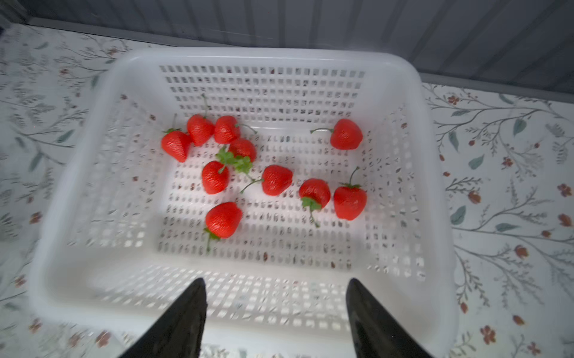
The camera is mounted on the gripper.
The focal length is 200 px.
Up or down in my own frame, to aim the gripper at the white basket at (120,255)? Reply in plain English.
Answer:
For pointing at the white basket at (120,255), the required vertical shift in the tool frame is down.
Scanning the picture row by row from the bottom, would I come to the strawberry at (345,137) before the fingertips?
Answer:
No.
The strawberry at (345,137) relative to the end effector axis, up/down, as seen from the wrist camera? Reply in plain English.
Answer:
Aligning the fingers with the strawberry at (345,137), as seen in the wrist camera, takes a vertical move of 1.0 cm up.
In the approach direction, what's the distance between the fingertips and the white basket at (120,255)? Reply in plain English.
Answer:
The white basket lies ahead of the gripper tips, along the gripper axis, by 11.0 cm.
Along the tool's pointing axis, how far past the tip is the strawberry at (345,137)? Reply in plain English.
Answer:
The gripper's remaining advance to be level with the strawberry at (345,137) is 20.3 cm.
